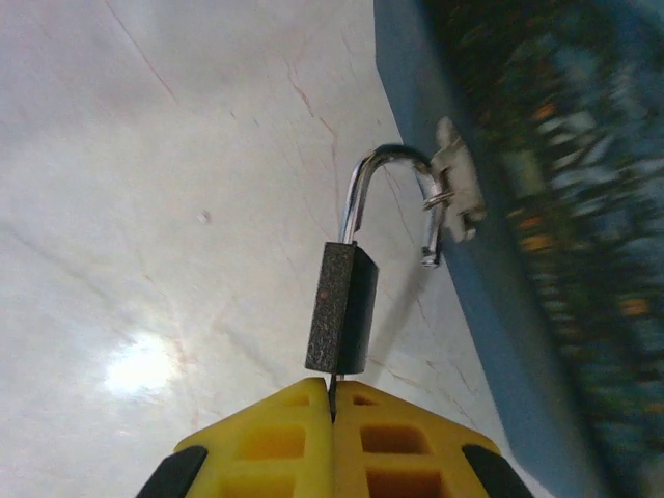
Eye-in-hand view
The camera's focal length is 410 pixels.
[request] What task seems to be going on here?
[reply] The gripper seems to be handling an open padlock that hangs from a metal latch, perhaps to remove it or put it on.
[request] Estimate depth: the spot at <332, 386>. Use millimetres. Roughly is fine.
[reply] 85 mm
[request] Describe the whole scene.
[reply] A yellow gripper reaches in from the bottom of the view toward a dark-bodied padlock with an open, shiny shackle. The shackle passes through a metal latch on the side of a blue object with a dark, multicolored patterned surface. Beneath them is a pale, glossy surface with reddish veins and a bright reflection of light.
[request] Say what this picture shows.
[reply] A yellow gripper is at the body of an open padlock whose shackle is hooked through a metal latch on the side of a blue box-like object.
